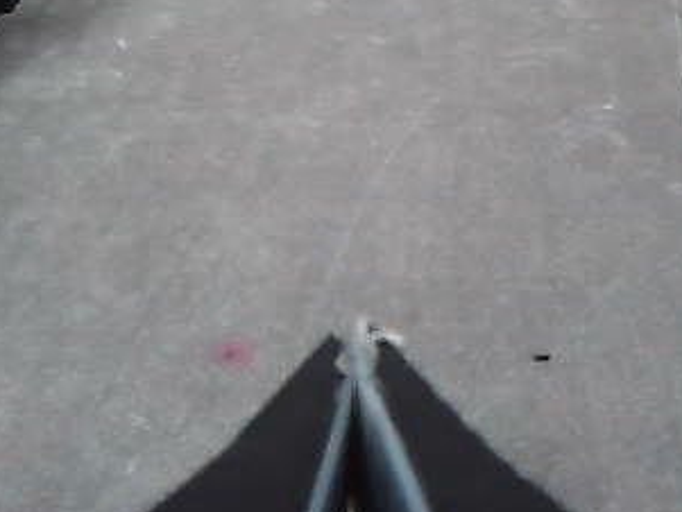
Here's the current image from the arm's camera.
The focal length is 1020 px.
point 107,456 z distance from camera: 0.27 meters
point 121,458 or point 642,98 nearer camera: point 121,458
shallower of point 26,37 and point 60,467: point 60,467
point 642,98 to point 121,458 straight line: 0.25 meters
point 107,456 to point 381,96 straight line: 0.19 meters
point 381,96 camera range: 0.41 meters
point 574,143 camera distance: 0.38 meters
